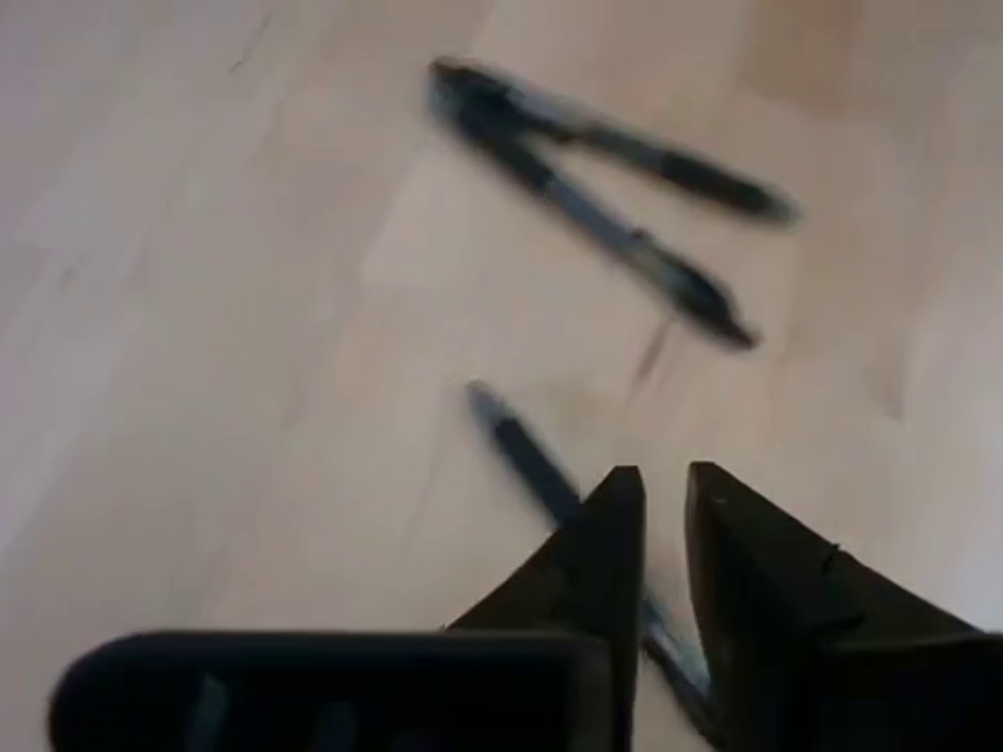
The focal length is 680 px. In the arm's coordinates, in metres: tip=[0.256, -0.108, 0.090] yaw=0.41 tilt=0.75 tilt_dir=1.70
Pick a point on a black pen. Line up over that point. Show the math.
Black pen: pixel (534, 464)
Going straight down, the gripper lands at: (535, 563)
Gap right in the picture ≈ -0.002 m
Gap up in the picture ≈ 0.028 m
Picture right, in the arm's axes = (cos(yaw), sin(yaw)) = (cos(0.41), sin(0.41)) = (0.917, 0.399)
Picture up, in the arm's axes = (-sin(yaw), cos(yaw)) = (-0.399, 0.917)
Move = gap right · picture right + gap up · picture up = -0.002 · (0.917, 0.399) + 0.028 · (-0.399, 0.917) = (-0.013, 0.025) m
New position = tip + move = (0.256, -0.108) + (-0.013, 0.025) = (0.243, -0.083) m
Distance to move = √((-0.013)² + 0.025²) = 0.028 m
Lined up before moving (within 0.02 m)? 0.028 ≥ 0.02, so no
